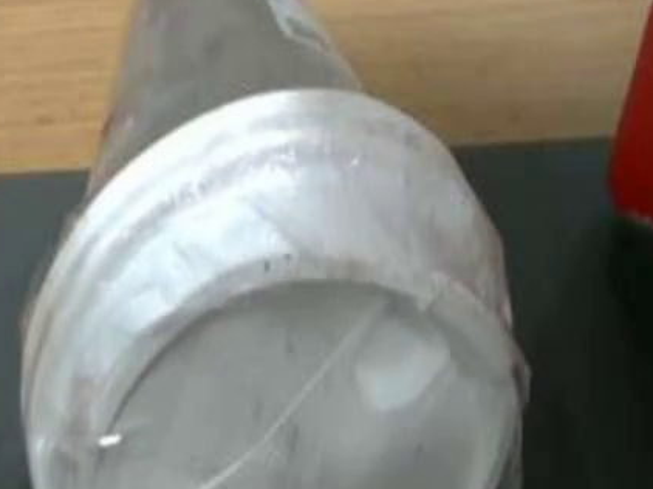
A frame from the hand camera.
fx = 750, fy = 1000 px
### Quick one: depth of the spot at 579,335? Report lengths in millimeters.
~211 mm

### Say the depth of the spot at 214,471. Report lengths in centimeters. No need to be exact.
~12 cm

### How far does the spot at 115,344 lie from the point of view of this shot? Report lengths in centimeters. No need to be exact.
~11 cm

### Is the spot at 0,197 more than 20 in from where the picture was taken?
nope

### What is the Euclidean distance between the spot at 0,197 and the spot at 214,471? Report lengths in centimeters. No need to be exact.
~16 cm

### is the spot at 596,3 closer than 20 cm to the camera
nope

